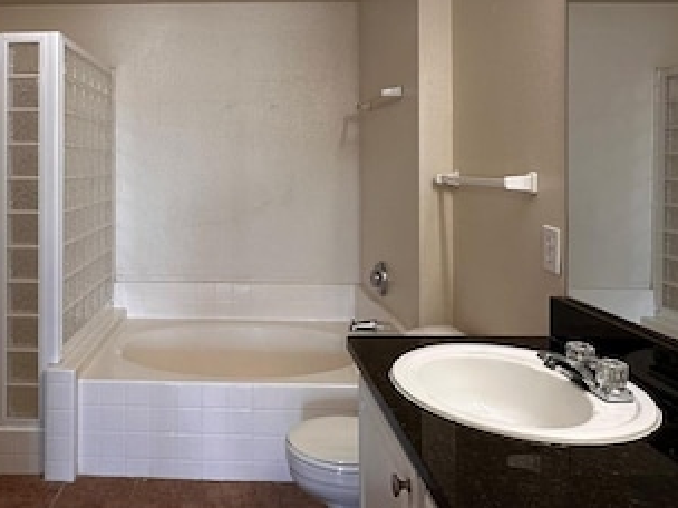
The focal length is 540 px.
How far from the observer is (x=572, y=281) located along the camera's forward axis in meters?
1.55

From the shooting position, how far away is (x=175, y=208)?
315 cm

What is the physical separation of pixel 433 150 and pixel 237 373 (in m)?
1.62

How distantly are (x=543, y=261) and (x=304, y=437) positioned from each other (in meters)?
0.91

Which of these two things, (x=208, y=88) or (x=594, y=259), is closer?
(x=594, y=259)

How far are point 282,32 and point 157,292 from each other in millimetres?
1739

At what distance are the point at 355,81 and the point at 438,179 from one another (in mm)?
1244

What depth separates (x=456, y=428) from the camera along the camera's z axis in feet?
3.51

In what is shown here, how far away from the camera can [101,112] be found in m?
2.77

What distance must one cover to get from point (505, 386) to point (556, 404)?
4.6 inches

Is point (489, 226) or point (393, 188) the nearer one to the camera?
point (489, 226)

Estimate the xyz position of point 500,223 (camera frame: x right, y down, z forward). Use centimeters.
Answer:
(49, -12, 192)

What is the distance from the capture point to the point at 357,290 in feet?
11.0

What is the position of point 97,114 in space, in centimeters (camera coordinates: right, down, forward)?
(-134, -76, 270)

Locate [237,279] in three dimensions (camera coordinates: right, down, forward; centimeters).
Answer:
(-64, 13, 328)

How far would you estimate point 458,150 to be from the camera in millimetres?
2192

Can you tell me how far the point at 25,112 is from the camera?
2119 mm

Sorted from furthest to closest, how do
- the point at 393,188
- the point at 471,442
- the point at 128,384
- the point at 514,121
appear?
the point at 393,188, the point at 128,384, the point at 514,121, the point at 471,442

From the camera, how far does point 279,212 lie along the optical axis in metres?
3.26

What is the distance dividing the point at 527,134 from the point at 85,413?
196 centimetres

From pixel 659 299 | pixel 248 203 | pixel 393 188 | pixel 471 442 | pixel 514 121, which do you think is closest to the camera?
pixel 471 442

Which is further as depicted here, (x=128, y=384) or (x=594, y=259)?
(x=128, y=384)

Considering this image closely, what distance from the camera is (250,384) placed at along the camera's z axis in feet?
7.66
